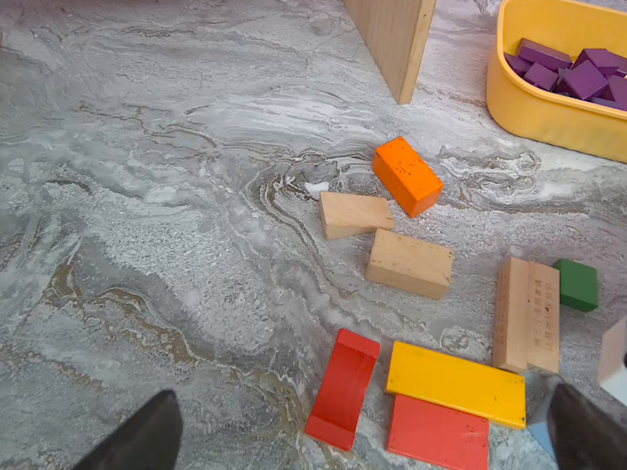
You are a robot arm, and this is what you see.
To point directly at the purple cube at (535,52), which way does the arm need to shift in the wrist camera view, upward or downward?
up
Determine if the end effector, advanced 3 in along its pointing direction, would still be short of the tan block at (409,265). Reply YES or NO.
YES
Which way is the purple cube at (535,52) from the fingertips, left or right, and how far (inches)? Leave out the unit. Use signs: + is left.
-7.7
Figure out whether the tan block at (409,265) lies left or right of the hand.
right
